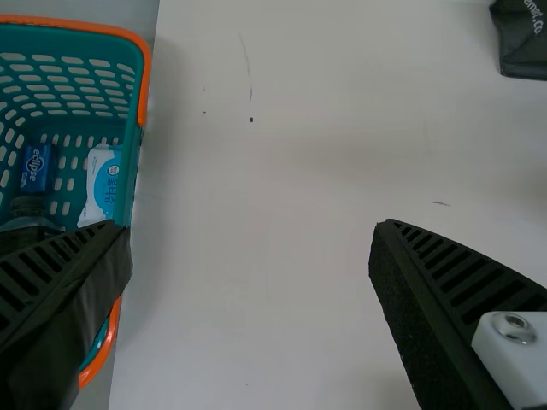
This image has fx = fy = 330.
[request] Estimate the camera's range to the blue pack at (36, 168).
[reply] about 19.1 inches
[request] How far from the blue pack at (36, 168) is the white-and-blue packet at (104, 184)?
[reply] about 4.6 inches
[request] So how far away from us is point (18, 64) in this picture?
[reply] about 16.4 inches
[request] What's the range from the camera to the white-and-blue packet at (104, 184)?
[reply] about 18.2 inches
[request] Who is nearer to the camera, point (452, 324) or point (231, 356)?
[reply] point (452, 324)
